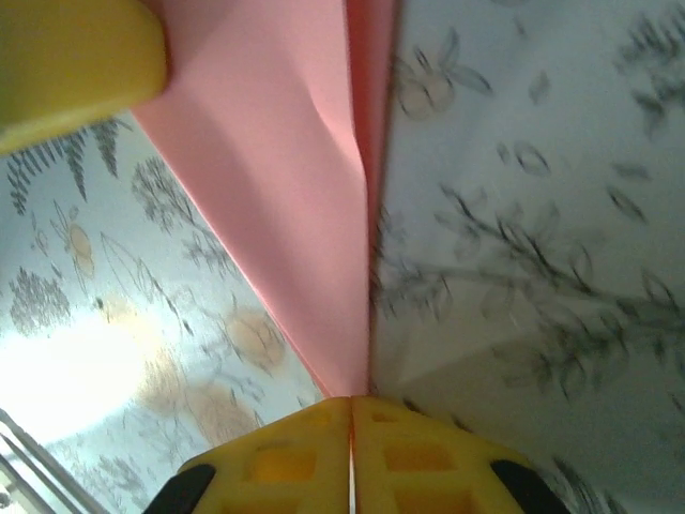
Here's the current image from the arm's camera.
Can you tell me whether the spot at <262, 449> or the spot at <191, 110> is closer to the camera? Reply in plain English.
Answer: Should be the spot at <262, 449>.
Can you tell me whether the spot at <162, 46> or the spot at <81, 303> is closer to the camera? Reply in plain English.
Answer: Should be the spot at <162, 46>.
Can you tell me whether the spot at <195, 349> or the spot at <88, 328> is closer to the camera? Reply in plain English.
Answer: Should be the spot at <195, 349>.
